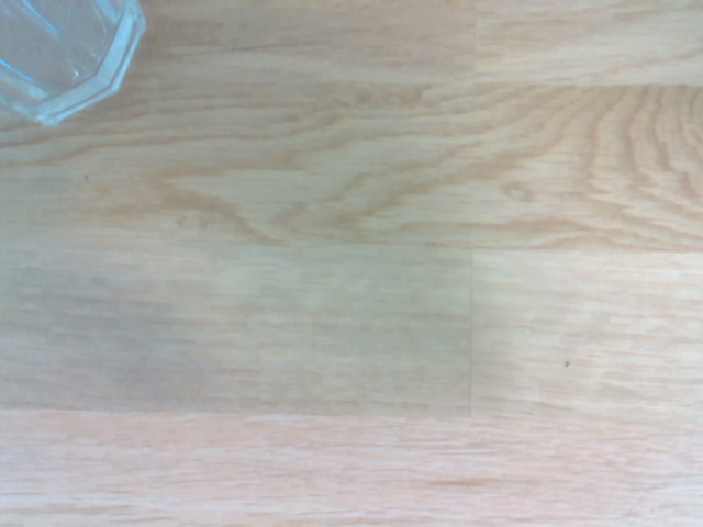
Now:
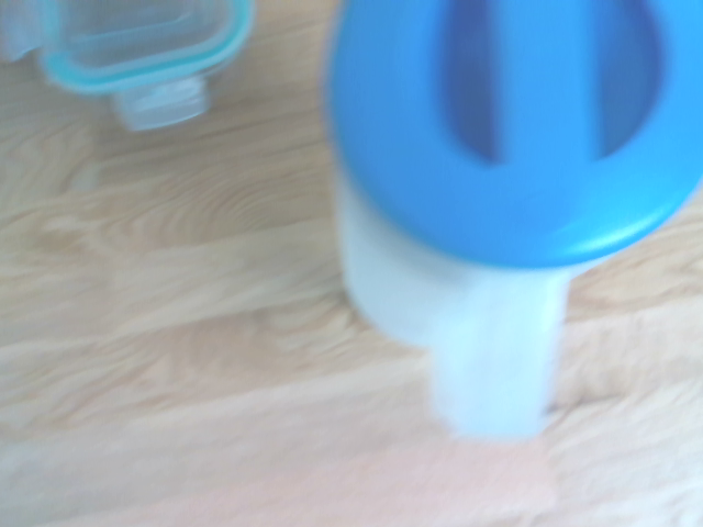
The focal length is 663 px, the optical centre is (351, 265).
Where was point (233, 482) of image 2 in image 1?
[658, 426]
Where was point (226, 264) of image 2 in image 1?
out of view
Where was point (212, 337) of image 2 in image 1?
[662, 128]
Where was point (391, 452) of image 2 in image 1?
out of view
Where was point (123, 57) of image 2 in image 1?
out of view
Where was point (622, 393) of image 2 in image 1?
out of view
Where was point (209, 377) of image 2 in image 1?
[642, 207]
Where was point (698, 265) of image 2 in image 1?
out of view
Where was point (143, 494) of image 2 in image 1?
[475, 405]
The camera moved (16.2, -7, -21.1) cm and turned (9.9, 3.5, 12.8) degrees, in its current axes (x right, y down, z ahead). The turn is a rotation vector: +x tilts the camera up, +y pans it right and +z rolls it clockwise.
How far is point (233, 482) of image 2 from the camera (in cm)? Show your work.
Match in image 1: (658, 426)
Lens distortion: small
Without the rotation = (658, 426) rotated by (-9.9, -3.5, -12.8) degrees = (665, 475)
Disparity in x = 665 - 233 = 432 px
Pixels from centre = 665 - 351 = 314 px
Depth = (focal length × move right - pixels from centre × move ahead) / disparity = (663 × 16.2 - 314 × (-21.1)) / 432 = (10740.6 - (-6625.4)) / 432 = 17366 / 432 = 40.2 cm
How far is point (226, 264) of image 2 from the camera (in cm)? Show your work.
Match in image 1: out of view, so can't triangulate
Estimated depth ≈ 43.6 cm
